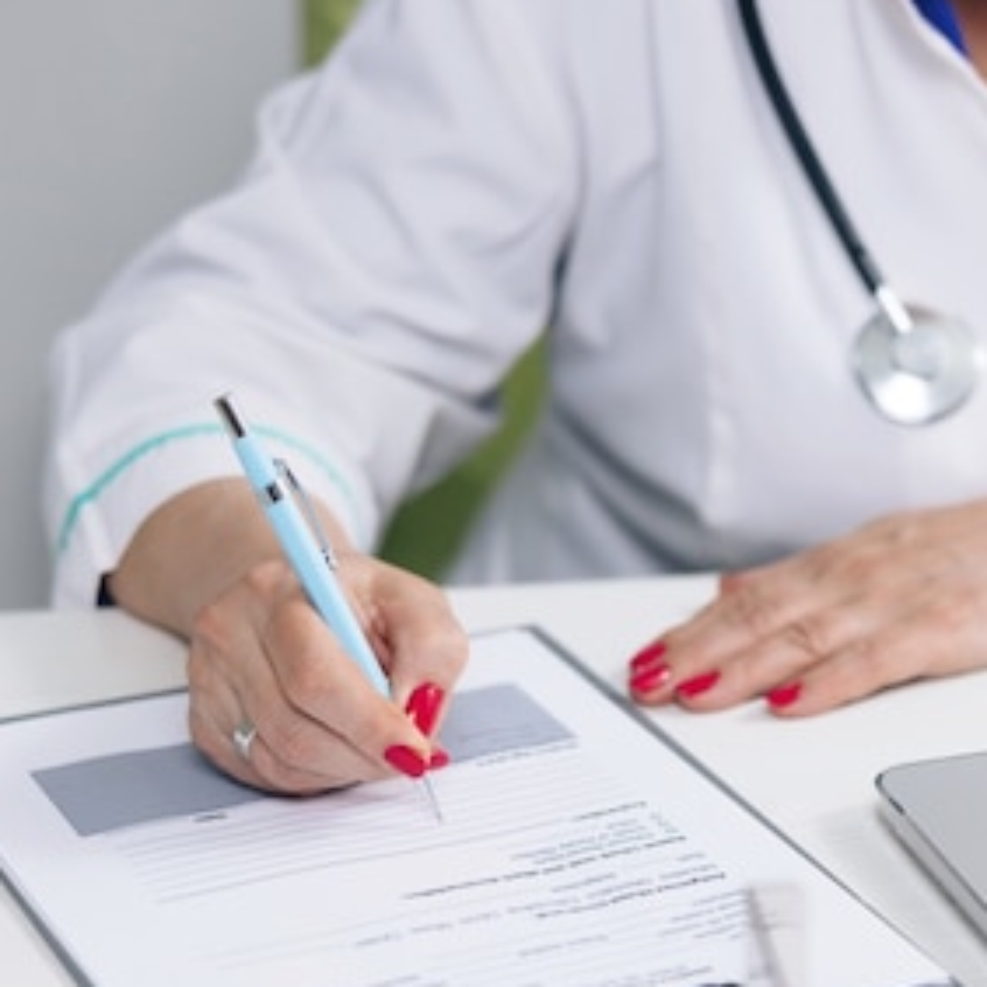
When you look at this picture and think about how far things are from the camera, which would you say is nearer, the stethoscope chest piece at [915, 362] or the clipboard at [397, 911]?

the clipboard

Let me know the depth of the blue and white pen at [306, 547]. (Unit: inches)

49.0 inches

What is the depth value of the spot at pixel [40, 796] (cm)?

125.5 centimetres

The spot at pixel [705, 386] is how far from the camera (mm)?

1640 millimetres

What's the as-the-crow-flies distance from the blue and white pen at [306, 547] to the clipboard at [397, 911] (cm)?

14.2 centimetres

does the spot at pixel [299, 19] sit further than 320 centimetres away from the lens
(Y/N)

N

